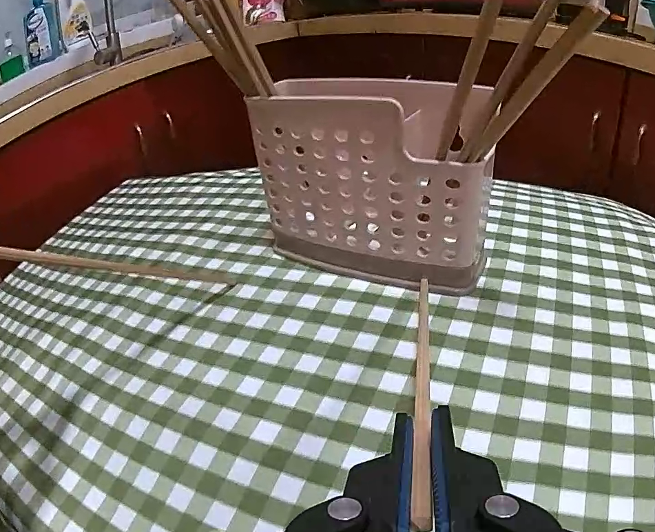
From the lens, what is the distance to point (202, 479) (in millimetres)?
210

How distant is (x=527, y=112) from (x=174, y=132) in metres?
0.657

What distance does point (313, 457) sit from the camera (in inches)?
8.36

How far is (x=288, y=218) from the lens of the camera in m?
0.352

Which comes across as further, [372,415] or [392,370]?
[392,370]

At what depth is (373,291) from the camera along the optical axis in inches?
12.66

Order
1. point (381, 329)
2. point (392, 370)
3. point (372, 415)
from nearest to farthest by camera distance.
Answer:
point (372, 415), point (392, 370), point (381, 329)

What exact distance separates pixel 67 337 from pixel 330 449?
275mm

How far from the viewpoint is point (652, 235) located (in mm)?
340

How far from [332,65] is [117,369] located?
0.790 m

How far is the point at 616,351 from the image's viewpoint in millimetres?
234

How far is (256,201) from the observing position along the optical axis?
0.487m

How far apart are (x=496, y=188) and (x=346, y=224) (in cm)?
23.7

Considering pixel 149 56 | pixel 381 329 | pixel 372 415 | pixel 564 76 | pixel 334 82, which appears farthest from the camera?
pixel 149 56

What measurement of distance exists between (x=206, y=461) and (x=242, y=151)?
32.05 inches

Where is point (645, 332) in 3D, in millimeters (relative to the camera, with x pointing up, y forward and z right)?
(-43, 242, 228)

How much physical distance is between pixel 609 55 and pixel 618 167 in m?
0.176

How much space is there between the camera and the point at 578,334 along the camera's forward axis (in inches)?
9.97

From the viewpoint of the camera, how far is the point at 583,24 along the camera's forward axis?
0.471 feet

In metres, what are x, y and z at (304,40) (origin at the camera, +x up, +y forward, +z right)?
(0.527, 0.895, -0.079)

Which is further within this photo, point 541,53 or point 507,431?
point 541,53

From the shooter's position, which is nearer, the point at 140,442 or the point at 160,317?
the point at 140,442

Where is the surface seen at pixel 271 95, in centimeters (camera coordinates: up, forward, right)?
(12.9, 30.1, -4.7)
